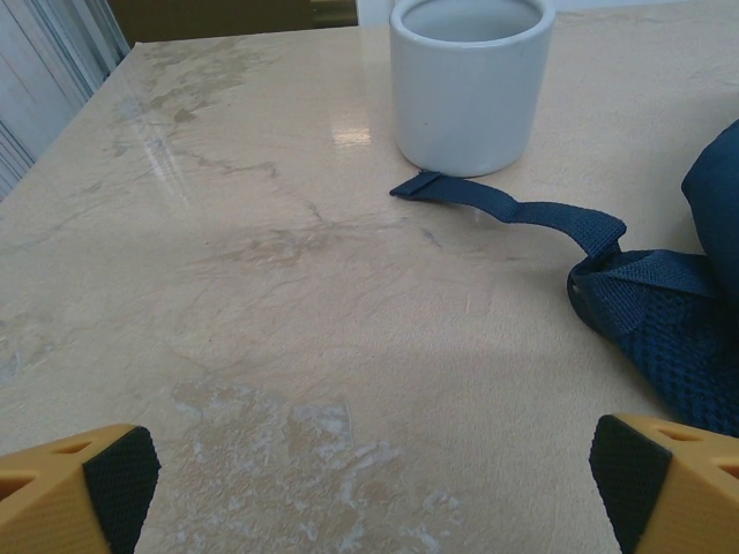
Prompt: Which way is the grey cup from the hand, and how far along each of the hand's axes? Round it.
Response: right: 4 centimetres; up: 6 centimetres; forward: 16 centimetres

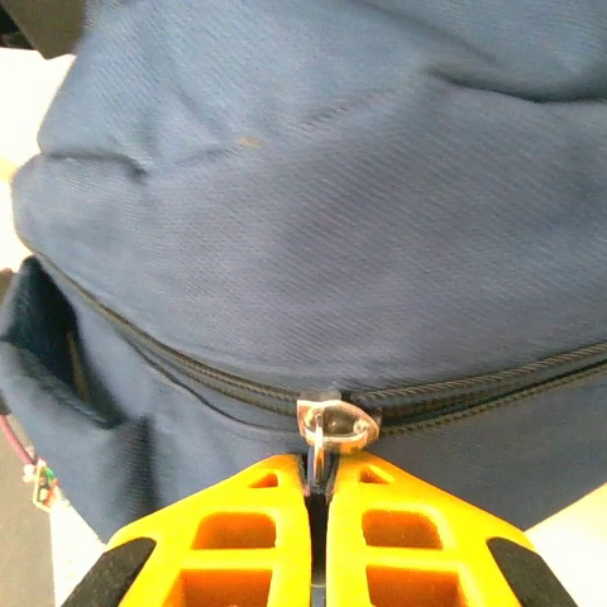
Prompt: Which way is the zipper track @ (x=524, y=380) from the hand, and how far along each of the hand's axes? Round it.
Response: right: 4 centimetres; up: 2 centimetres; forward: 0 centimetres

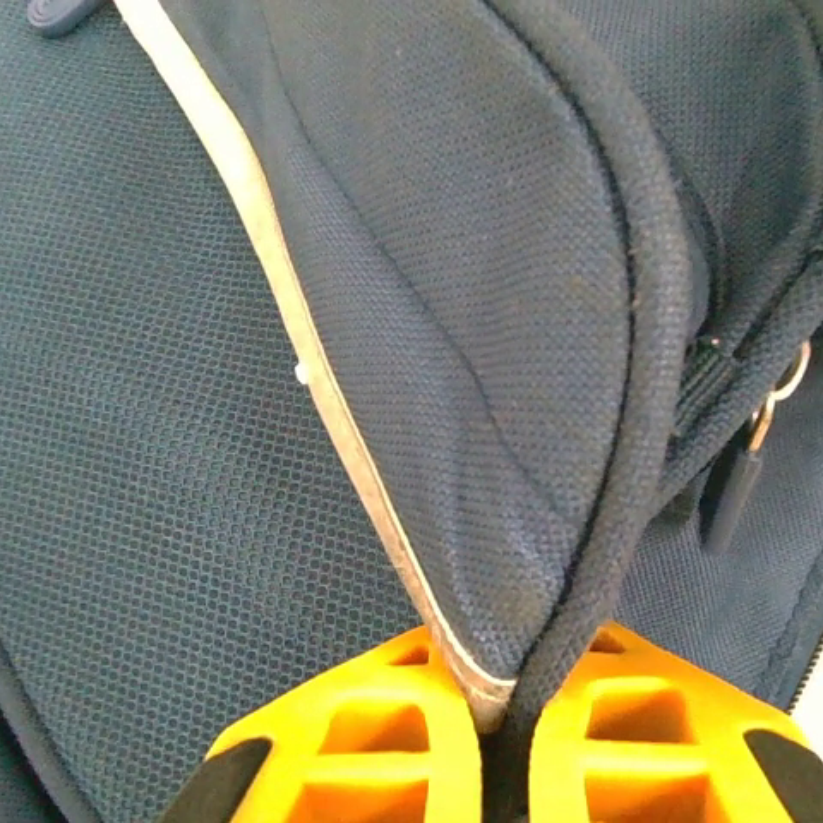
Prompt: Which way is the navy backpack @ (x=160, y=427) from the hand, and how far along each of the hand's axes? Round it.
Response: left: 7 centimetres; up: 1 centimetre; forward: 4 centimetres

